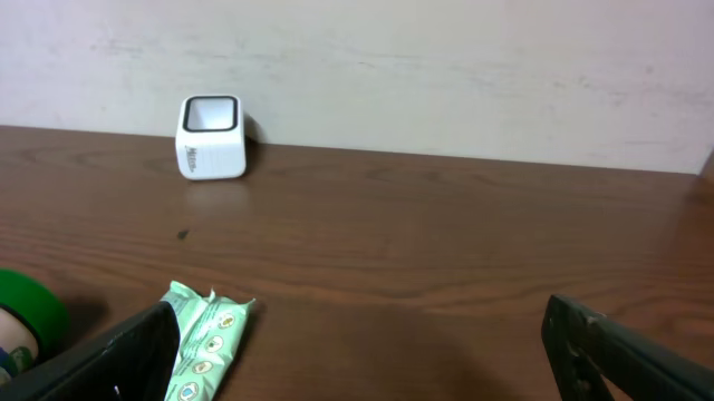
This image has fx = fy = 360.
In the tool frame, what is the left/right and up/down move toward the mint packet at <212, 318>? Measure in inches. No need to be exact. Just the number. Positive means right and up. (-4, -5)
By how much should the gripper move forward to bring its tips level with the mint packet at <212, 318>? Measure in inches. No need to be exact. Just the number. 5
